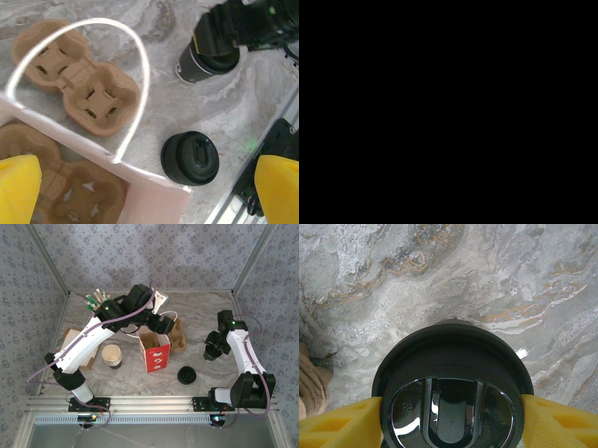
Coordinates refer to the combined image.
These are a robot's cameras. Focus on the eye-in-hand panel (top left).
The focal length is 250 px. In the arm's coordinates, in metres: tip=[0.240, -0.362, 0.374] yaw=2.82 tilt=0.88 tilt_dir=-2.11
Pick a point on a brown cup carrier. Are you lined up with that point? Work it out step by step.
Brown cup carrier: pixel (64, 190)
Where the gripper would land if it went straight down: (93, 178)
Offset right in the image ≈ -0.042 m
Offset up in the image ≈ -0.017 m
Image right, in the arm's axes = (cos(yaw), sin(yaw)) = (cos(2.82), sin(2.82)) = (-0.949, 0.316)
Image up, in the arm's axes = (-sin(yaw), cos(yaw)) = (-0.316, -0.949)
Move = offset right * image right + offset up * image up = -0.042 * (-0.949, 0.316) + (-0.017) * (-0.316, -0.949) = (0.045, 0.003) m
Target = tip + move = (0.240, -0.362) + (0.045, 0.003) = (0.285, -0.359) m
Distance to move = sqrt(0.045^2 + 0.003^2) = 0.045 m
Lined up (within 0.02 m)? 0.045 >= 0.02, so no
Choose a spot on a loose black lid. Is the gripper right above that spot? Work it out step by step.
Loose black lid: pixel (190, 158)
Where the gripper would land if it went straight down: (93, 178)
Offset right in the image ≈ 0.149 m
Offset up in the image ≈ 0.031 m
Image right, in the arm's axes = (cos(yaw), sin(yaw)) = (cos(2.82), sin(2.82)) = (-0.949, 0.316)
Image up, in the arm's axes = (-sin(yaw), cos(yaw)) = (-0.316, -0.949)
Move = offset right * image right + offset up * image up = 0.149 * (-0.949, 0.316) + 0.031 * (-0.316, -0.949) = (-0.151, 0.018) m
Target = tip + move = (0.240, -0.362) + (-0.151, 0.018) = (0.089, -0.344) m
Distance to move = sqrt((-0.151)^2 + 0.018^2) = 0.152 m
Lined up (within 0.02 m)? 0.152 >= 0.02, so no
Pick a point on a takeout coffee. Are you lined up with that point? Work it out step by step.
Takeout coffee: pixel (195, 67)
Where the gripper would land if it went straight down: (93, 178)
Offset right in the image ≈ 0.151 m
Offset up in the image ≈ 0.176 m
Image right, in the arm's axes = (cos(yaw), sin(yaw)) = (cos(2.82), sin(2.82)) = (-0.949, 0.316)
Image up, in the arm's axes = (-sin(yaw), cos(yaw)) = (-0.316, -0.949)
Move = offset right * image right + offset up * image up = 0.151 * (-0.949, 0.316) + 0.176 * (-0.316, -0.949) = (-0.199, -0.119) m
Target = tip + move = (0.240, -0.362) + (-0.199, -0.119) = (0.041, -0.481) m
Distance to move = sqrt((-0.199)^2 + (-0.119)^2) = 0.232 m
Lined up (within 0.02 m)? 0.232 >= 0.02, so no
